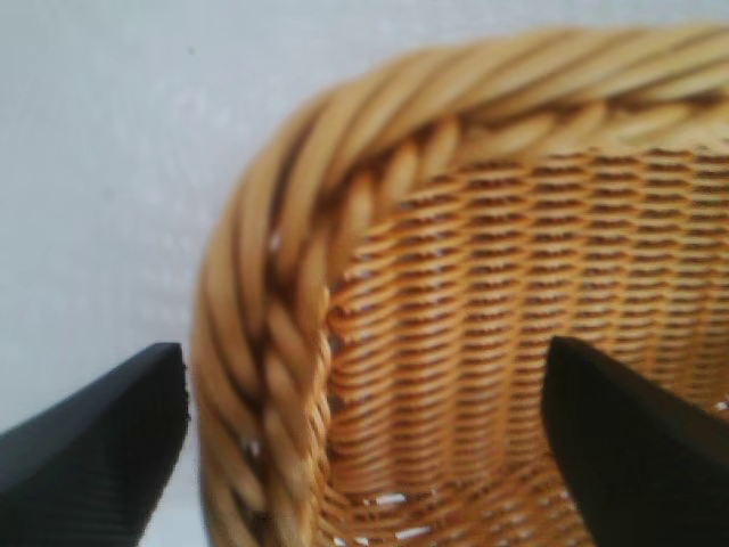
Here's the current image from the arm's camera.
From the lens, pixel (198, 78) is about 0.150 meters away.
From the lens, pixel (87, 374) is about 0.171 meters away.
From the lens, pixel (52, 222) is about 0.152 meters away.
From the lens, pixel (523, 391) is about 0.209 meters away.
From the lens, pixel (182, 419) is about 0.122 meters away.
From the lens, pixel (54, 112) is about 0.142 meters away.
